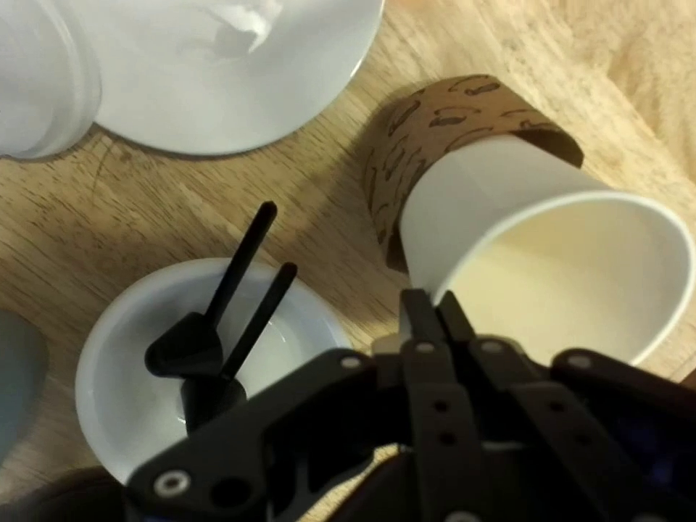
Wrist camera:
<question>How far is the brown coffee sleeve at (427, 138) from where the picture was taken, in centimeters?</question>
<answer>about 22.9 cm</answer>
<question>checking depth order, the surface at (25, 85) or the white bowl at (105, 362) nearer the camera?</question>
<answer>the surface at (25, 85)</answer>
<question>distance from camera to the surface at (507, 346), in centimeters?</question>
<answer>about 13.0 cm</answer>
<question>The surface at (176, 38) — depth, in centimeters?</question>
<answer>about 24.4 cm</answer>
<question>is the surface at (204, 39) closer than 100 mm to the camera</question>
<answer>no</answer>
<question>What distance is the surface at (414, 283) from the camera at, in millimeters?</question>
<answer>about 186 mm</answer>
